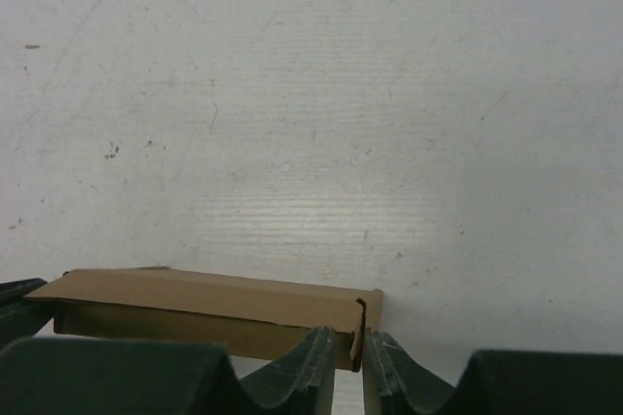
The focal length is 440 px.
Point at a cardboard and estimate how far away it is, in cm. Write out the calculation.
Pixel: (260, 318)
Edge pixels: (27, 296), (365, 330)
Size in the image = √((365 − 27)² + (330 − 296)²) = 340 px
True size ≈ 13.3 cm
Distance = focal length × true size ÷ size in the image = 440 × 13.3 ÷ 340 = 17.2 cm
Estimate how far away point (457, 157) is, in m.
0.25
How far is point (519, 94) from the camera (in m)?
0.25
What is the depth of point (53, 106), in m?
0.29
